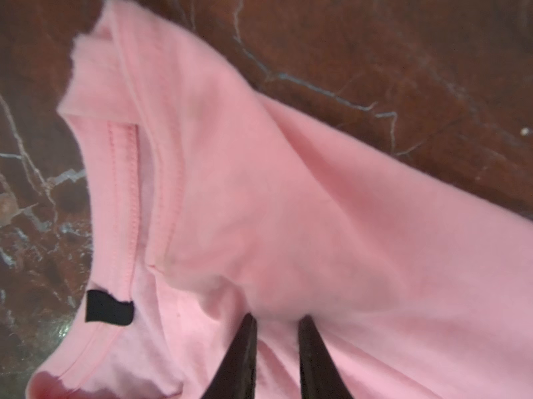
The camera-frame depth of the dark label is 11 cm.
